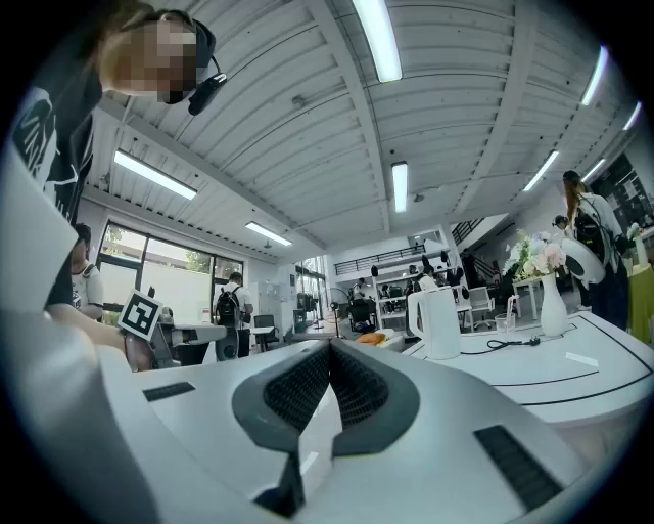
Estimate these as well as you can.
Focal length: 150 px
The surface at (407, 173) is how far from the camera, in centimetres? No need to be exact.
173
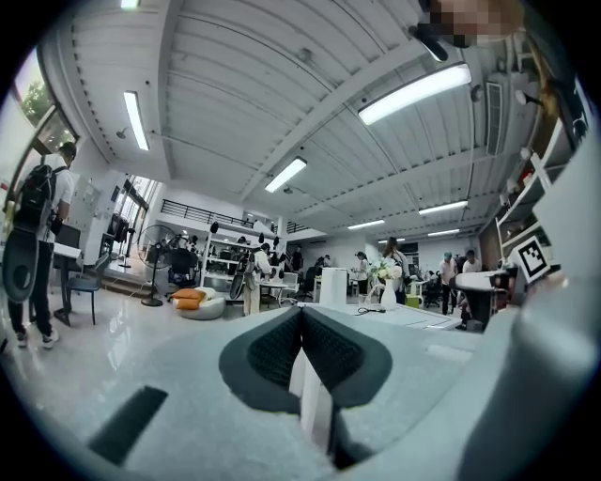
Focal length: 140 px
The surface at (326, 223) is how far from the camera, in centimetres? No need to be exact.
529
